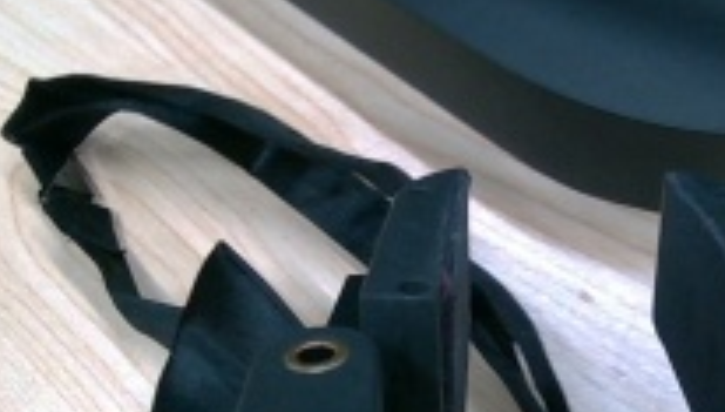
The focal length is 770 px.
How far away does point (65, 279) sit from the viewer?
0.182m

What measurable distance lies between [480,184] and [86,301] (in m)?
0.089

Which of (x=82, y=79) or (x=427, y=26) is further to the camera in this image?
(x=82, y=79)

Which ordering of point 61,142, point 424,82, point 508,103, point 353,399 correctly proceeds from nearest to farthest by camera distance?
1. point 353,399
2. point 508,103
3. point 424,82
4. point 61,142

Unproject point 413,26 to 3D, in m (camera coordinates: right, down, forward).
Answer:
(0.012, -0.039, 0.167)

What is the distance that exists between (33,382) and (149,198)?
4.6 centimetres

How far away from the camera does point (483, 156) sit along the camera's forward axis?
0.177 metres

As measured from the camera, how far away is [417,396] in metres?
0.076

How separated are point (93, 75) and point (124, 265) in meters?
0.058

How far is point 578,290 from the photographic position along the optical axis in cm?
15.3

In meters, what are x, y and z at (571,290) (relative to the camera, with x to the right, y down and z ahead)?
(0.043, 0.017, 0.153)

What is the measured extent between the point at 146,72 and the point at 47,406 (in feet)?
0.297

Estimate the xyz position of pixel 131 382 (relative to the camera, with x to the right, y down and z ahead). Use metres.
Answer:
(-0.045, 0.035, 0.164)

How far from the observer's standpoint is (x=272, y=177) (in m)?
0.185

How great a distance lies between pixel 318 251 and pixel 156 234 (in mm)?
38

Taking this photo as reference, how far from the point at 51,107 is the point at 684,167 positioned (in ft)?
0.508

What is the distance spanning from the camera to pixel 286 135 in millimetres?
189

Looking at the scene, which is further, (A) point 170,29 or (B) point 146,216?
(A) point 170,29

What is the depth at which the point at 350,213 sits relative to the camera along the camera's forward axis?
174mm

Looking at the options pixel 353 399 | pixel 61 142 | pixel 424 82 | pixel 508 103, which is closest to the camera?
pixel 353 399

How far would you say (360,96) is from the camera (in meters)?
0.195

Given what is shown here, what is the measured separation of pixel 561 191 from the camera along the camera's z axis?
167 millimetres

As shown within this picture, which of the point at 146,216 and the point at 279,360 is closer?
the point at 279,360
